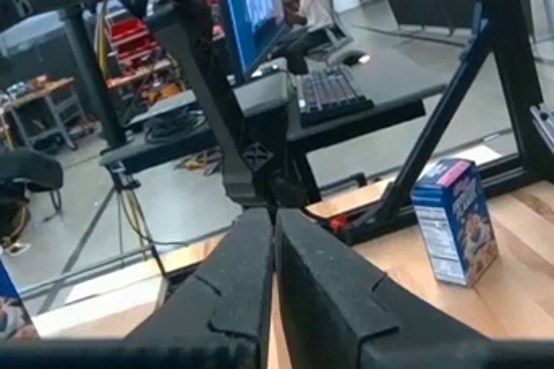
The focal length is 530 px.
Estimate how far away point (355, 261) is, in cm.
7.9
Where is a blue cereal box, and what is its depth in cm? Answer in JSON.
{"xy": [449, 199], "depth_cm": 54.6}
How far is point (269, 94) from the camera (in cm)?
127.7
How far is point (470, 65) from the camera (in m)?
0.681
